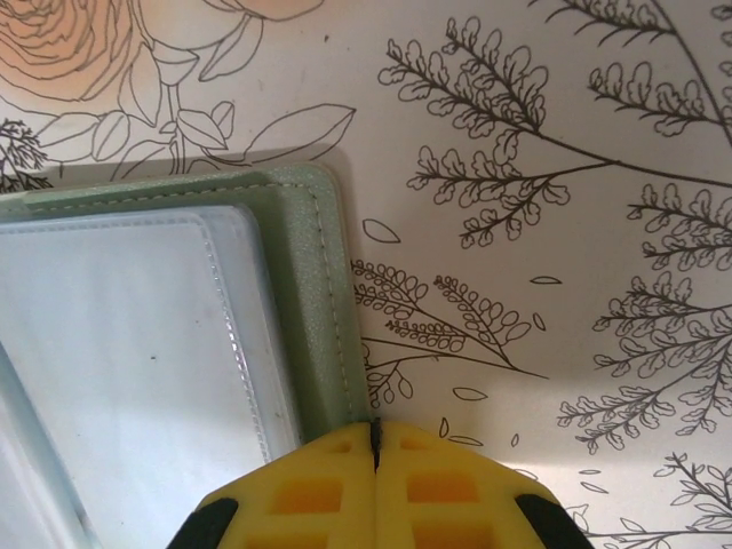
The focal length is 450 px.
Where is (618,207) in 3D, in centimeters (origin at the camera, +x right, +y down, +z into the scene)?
(3.9, -1.0, 6.9)

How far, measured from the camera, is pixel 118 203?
7.9 cm

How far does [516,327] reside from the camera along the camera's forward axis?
0.263 feet

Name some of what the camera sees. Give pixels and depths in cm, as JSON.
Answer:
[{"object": "green cover", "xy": [316, 310], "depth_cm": 8.0}]

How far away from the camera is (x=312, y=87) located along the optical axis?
2.74 inches

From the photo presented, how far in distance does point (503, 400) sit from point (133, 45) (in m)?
0.09

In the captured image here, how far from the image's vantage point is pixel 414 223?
0.248 feet

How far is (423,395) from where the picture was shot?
0.293 ft

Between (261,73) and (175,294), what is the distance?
40 millimetres

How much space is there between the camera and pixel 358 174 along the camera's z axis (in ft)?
0.24

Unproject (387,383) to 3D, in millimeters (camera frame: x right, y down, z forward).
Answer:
(4, 22, 90)

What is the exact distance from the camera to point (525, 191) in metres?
0.07

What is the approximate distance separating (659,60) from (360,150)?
4.4cm

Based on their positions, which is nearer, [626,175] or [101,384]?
[626,175]

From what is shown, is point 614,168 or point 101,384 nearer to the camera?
point 614,168

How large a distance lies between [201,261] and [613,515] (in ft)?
0.32

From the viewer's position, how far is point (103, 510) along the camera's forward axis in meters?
0.11
